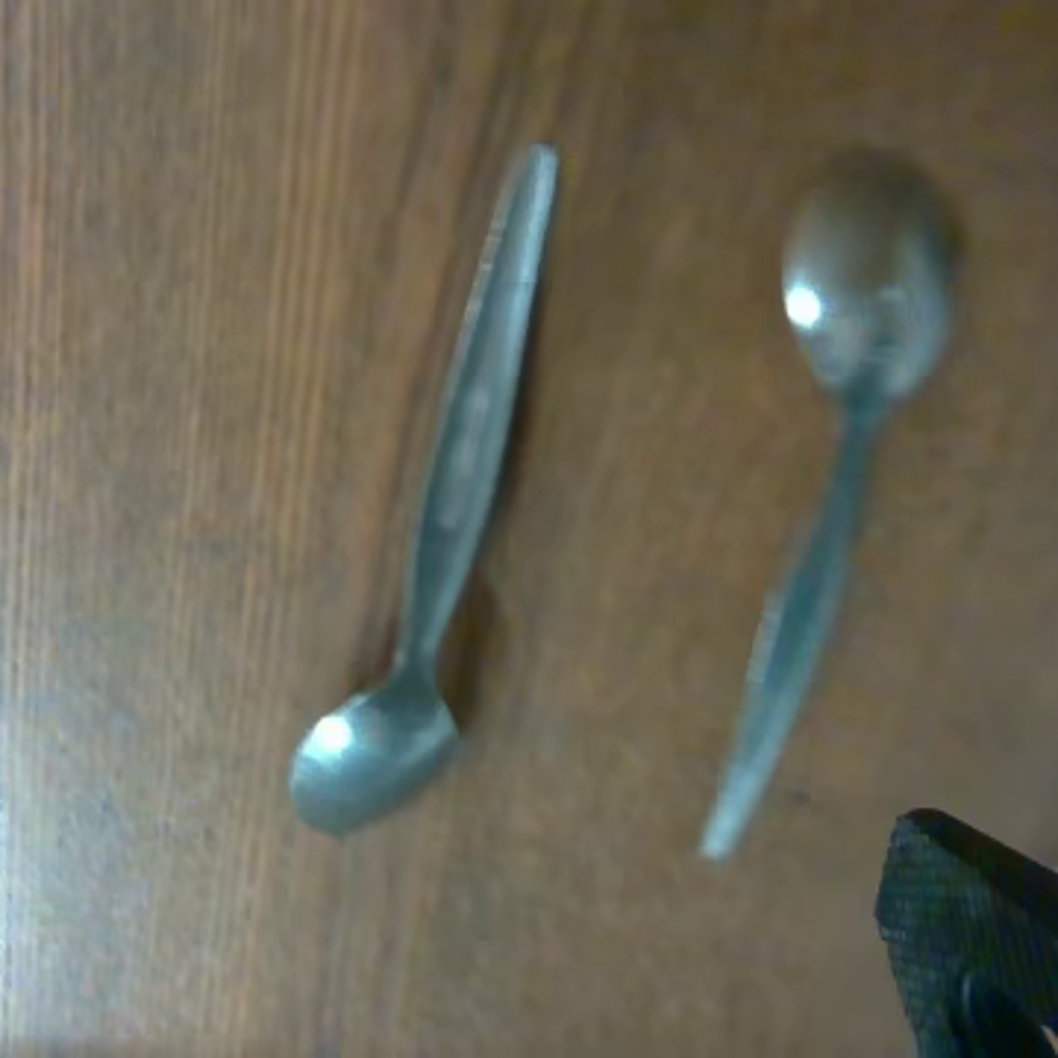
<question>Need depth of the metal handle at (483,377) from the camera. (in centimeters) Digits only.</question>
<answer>16.2</answer>
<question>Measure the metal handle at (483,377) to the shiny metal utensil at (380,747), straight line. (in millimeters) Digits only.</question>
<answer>68</answer>
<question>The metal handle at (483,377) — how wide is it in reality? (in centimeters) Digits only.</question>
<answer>1.2</answer>
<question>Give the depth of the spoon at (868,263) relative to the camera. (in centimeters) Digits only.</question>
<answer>16.6</answer>
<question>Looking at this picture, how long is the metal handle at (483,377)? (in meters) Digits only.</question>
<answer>0.089</answer>
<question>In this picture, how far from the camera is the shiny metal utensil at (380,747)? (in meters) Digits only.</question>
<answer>0.172</answer>
